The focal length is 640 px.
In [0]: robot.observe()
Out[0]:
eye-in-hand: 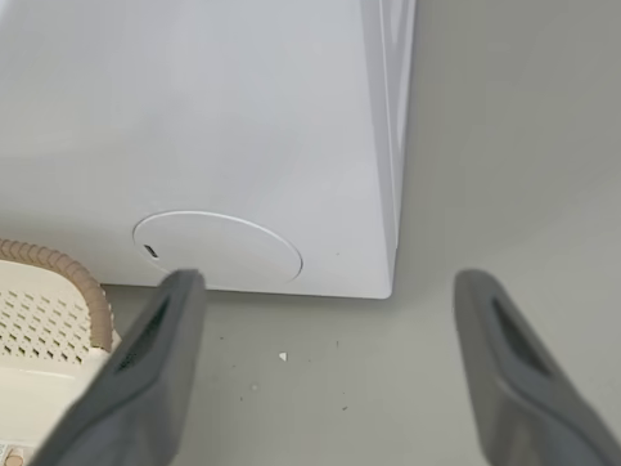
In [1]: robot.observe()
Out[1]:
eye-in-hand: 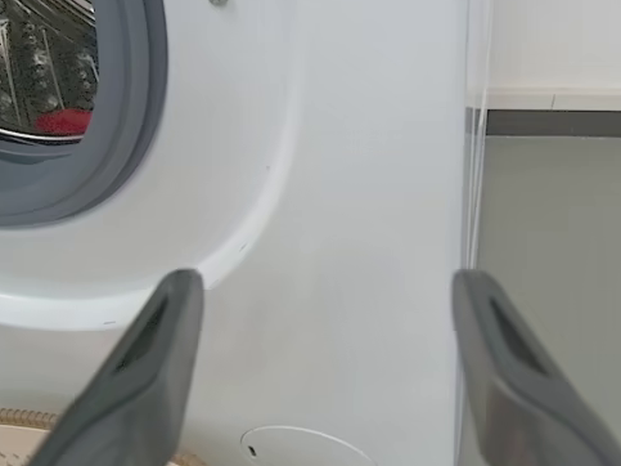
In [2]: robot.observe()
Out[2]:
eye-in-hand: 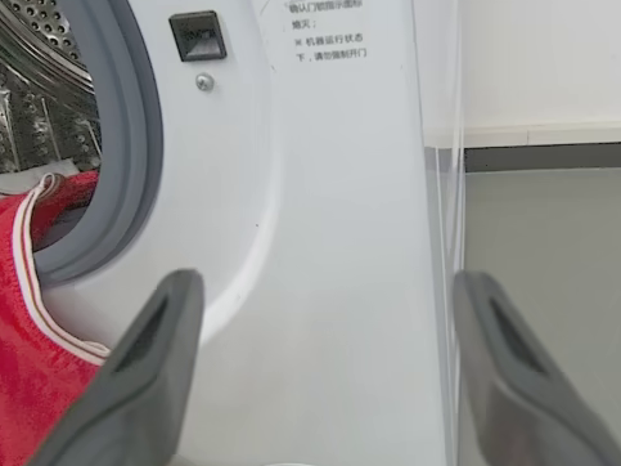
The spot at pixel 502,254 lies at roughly 837 millimeters from the camera.
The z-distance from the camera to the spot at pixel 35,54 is 778 millimeters.
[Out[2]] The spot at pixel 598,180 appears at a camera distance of 914 millimeters.
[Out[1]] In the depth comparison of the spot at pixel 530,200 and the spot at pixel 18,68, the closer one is the spot at pixel 18,68.
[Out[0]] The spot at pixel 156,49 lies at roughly 270 millimeters from the camera.
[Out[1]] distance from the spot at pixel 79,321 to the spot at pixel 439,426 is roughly 259 millimeters
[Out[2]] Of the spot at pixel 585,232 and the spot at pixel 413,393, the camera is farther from the spot at pixel 585,232.
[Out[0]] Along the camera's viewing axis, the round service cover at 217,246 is 410 millimeters out.
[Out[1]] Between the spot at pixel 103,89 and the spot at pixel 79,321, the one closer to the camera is the spot at pixel 103,89.
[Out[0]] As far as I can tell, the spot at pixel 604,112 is 551 millimeters from the camera.
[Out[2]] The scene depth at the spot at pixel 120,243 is 391 millimeters.
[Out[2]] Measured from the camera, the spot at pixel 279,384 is 422 millimeters away.
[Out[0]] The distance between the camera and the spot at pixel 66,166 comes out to 355 millimeters.
